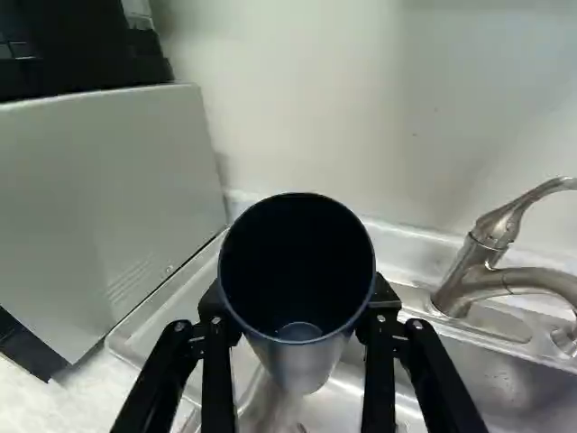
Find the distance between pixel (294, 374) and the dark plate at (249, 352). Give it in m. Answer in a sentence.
I can't answer that: there isn't a dark plate in the photo.
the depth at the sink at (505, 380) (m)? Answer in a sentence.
In this image, the depth of the sink at (505, 380) is roughly 0.346 m.
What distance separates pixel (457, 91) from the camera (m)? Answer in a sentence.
The camera depth at pixel (457, 91) is 0.304 m.
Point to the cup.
(302, 362)
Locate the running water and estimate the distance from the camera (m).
I don't see any running water in this image.
